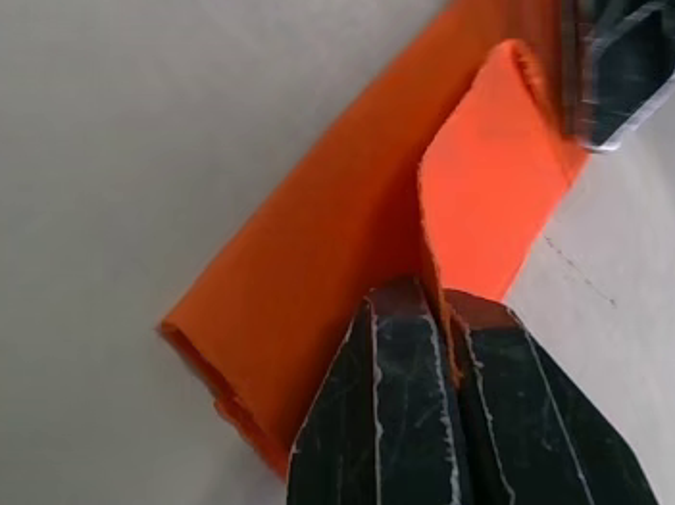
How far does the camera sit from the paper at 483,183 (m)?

About 0.123 meters

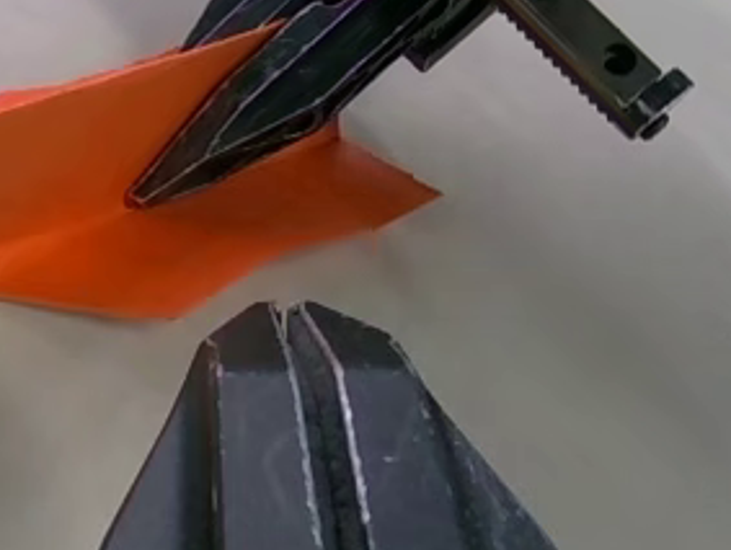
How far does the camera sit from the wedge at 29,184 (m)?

About 0.167 meters

